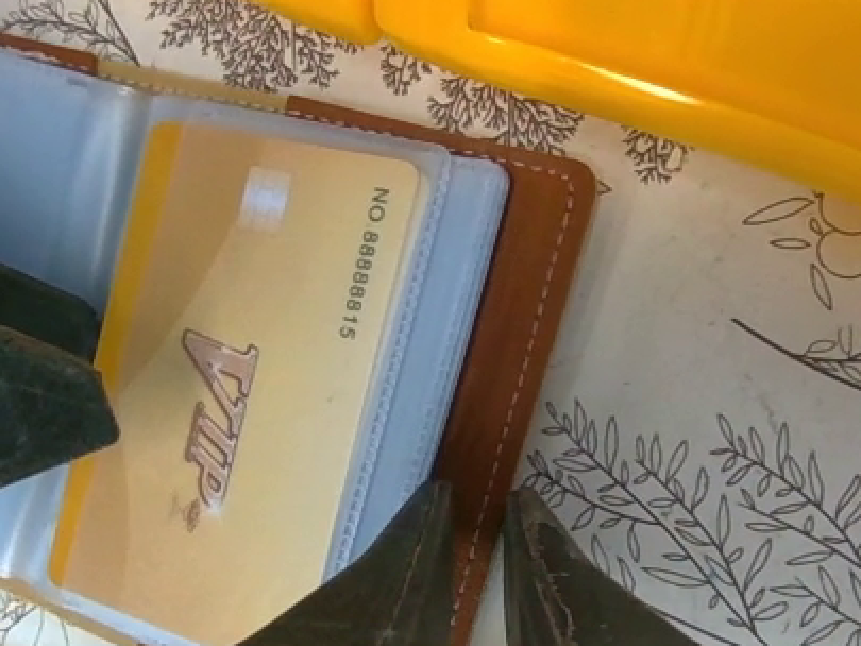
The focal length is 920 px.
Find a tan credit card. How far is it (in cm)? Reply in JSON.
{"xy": [268, 219], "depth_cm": 15.4}
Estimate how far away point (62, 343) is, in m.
0.165
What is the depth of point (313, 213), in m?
0.152
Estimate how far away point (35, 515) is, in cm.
16.6
